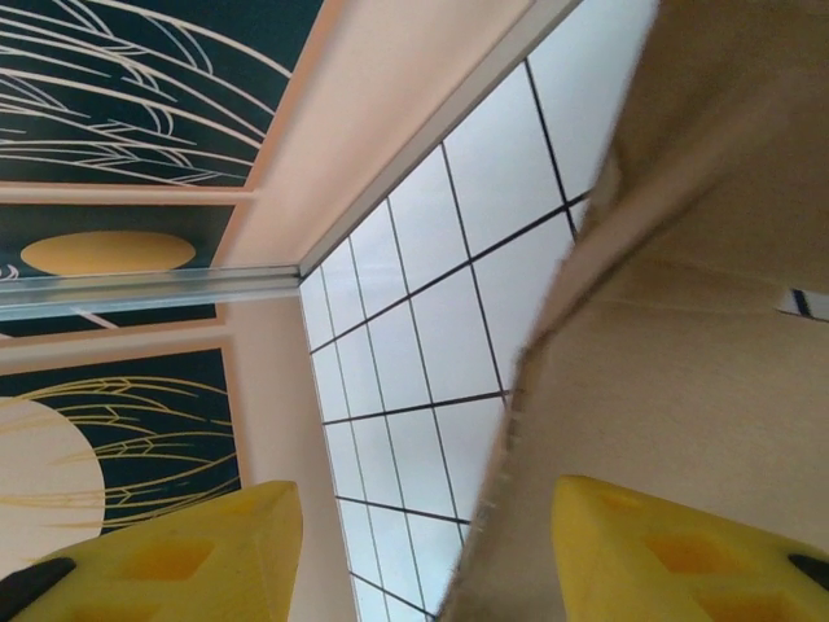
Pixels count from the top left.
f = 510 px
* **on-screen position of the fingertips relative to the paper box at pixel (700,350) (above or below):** Below.
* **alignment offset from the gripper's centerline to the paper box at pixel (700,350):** 11.8 cm to the right, 3.6 cm down.
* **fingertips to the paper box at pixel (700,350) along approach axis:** 11.8 cm.
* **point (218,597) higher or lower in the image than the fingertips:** Lower.
